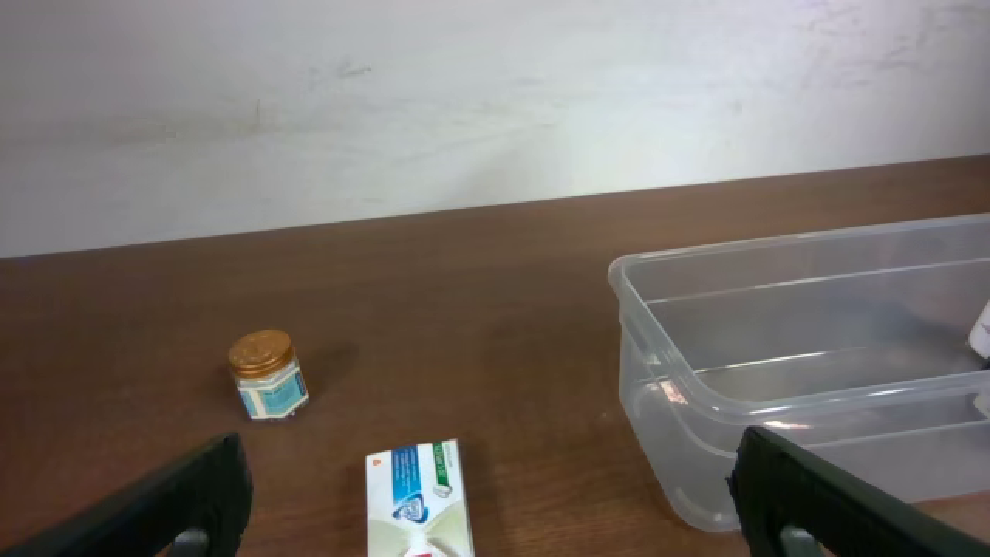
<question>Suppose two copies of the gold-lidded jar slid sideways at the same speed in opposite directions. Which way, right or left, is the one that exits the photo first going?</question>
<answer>left</answer>
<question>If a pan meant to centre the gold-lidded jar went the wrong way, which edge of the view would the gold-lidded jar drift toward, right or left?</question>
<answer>left</answer>
